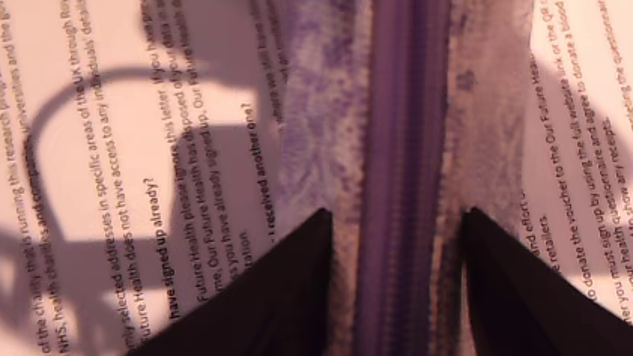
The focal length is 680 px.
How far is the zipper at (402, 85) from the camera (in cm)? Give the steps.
Physical size ≈ 1.2 cm
Endpoints: (372, 83), (445, 88)
Size in pixels = √((445 − 372)² + (88 − 83)²) = 73 px
Depth = focal length × physical size / size in pixels = 680 × 1.2 / 73 = 11.2 cm
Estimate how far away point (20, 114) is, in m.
0.19
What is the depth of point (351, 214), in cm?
10.2
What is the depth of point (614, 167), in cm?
20.0
